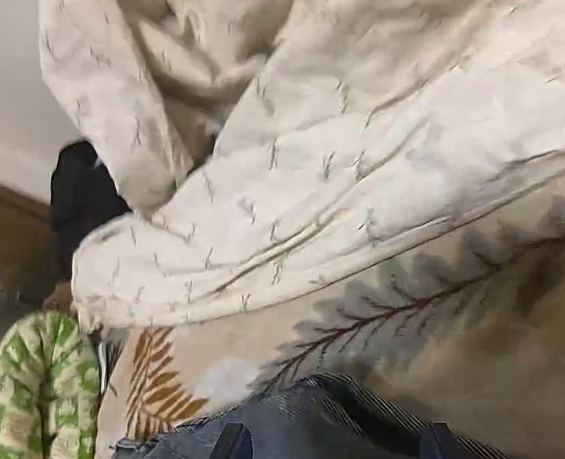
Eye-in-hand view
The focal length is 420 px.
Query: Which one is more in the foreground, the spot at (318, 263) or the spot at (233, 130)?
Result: spot at (318, 263)
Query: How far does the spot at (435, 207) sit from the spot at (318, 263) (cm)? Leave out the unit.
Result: 8.0
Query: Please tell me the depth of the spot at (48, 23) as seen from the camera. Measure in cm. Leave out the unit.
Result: 26.8
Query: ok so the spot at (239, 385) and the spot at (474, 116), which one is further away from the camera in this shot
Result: spot at (239, 385)
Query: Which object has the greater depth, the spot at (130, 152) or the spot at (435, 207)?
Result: spot at (130, 152)
